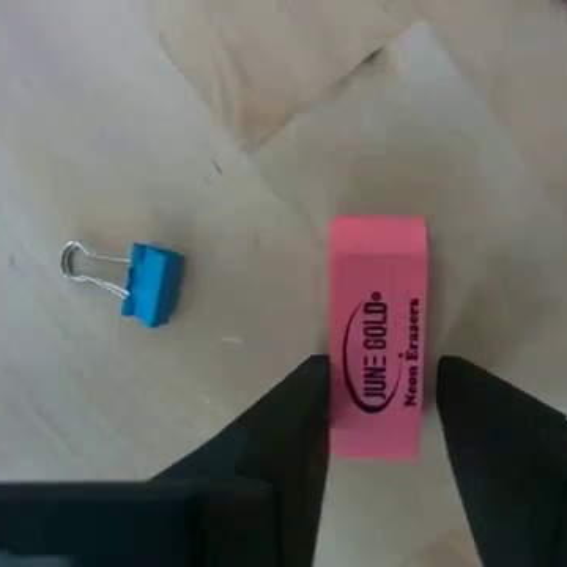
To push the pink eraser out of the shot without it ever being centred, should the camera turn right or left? left
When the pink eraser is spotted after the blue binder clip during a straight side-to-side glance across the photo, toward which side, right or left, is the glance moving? right
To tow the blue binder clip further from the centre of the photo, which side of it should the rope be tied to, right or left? left
